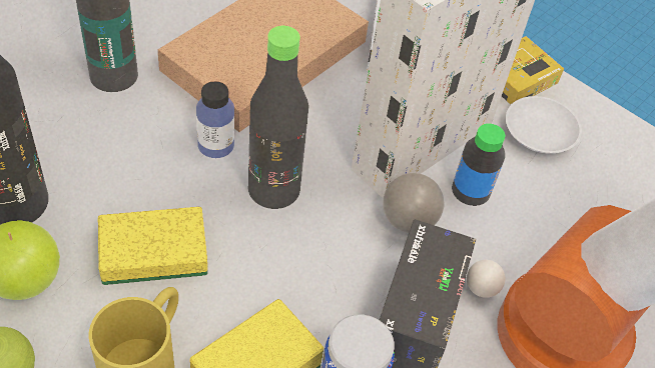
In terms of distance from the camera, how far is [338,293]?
91.6cm

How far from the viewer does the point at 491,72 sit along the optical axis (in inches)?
38.46

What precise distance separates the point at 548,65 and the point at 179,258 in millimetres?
543

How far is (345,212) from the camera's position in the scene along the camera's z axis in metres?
0.984

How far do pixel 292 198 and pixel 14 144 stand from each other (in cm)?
30.4

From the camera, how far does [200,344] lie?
86.5cm

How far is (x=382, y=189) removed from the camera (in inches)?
39.04

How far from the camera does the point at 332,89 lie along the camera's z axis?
110.3 cm

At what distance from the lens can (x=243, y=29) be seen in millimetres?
1103

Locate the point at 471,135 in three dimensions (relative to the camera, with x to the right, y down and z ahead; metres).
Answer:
(0.174, -0.059, 1.061)

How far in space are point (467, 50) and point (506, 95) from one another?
9.16 inches

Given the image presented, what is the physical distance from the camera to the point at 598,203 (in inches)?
40.33

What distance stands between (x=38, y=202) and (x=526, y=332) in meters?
0.527

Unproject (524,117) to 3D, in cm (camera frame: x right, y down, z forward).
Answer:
(24.5, -8.3, 109.5)

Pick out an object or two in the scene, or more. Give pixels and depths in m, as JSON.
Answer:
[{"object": "sponge", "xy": [255, 363], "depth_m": 0.815}, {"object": "bottle", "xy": [480, 166], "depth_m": 0.953}, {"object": "box", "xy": [443, 53], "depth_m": 0.862}]
